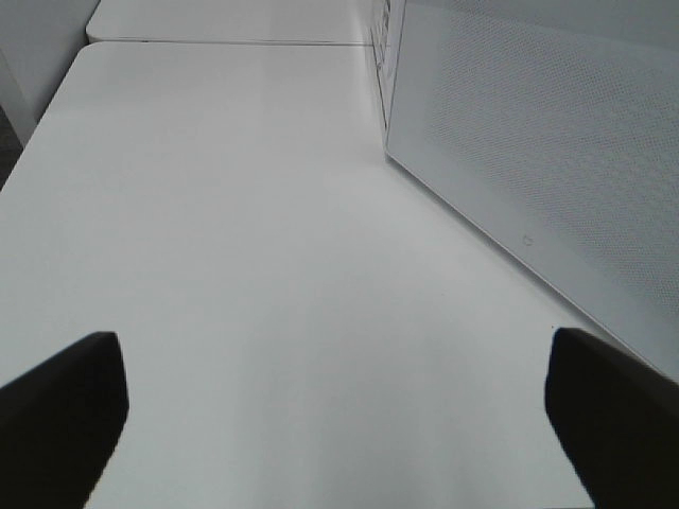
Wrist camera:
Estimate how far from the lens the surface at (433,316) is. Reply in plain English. The surface at (433,316) sits about 0.400m away.
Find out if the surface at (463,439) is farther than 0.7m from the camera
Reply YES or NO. NO
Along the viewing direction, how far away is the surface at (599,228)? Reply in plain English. Somewhere near 0.353m.
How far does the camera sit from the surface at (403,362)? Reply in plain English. The camera is 0.373m from the surface at (403,362).
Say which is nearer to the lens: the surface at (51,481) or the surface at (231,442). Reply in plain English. It looks like the surface at (51,481) is nearer.
